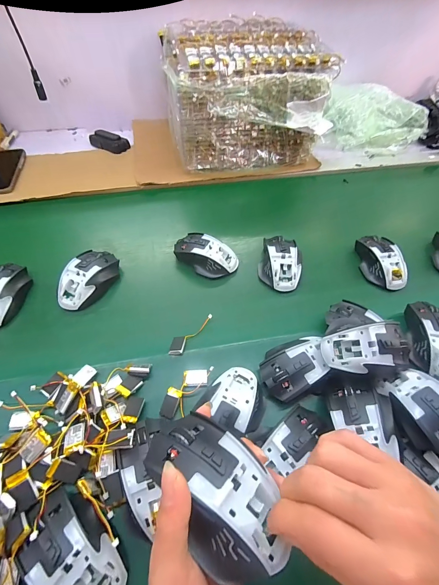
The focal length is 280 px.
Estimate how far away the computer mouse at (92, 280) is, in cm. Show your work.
Endpoints: (111, 253), (61, 308)
True span ≈ 12.1 cm
Span in pixels = √((111 − 61)² + (308 − 253)²) = 74 px
Depth = focal length × true span / span in pixels = 280 × 12.1 / 74 = 45.8 cm
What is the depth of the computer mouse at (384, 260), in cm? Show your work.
Endpoints: (382, 236), (382, 289)
True span ≈ 9.2 cm
Span in pixels = 289 − 236 = 53 px
Depth = focal length × true span / span in pixels = 280 × 9.2 / 53 = 48.6 cm
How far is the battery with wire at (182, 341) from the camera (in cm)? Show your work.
Endpoints: (209, 314), (173, 355)
True span ≈ 8.2 cm
Span in pixels = √((209 − 173)² + (355 − 314)²) = 55 px
Depth = focal length × true span / span in pixels = 280 × 8.2 / 55 = 41.7 cm
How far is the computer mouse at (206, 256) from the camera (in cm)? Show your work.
Endpoints: (178, 239), (233, 273)
True span ≈ 11.3 cm
Span in pixels = √((233 − 178)² + (273 − 239)²) = 65 px
Depth = focal length × true span / span in pixels = 280 × 11.3 / 65 = 48.7 cm
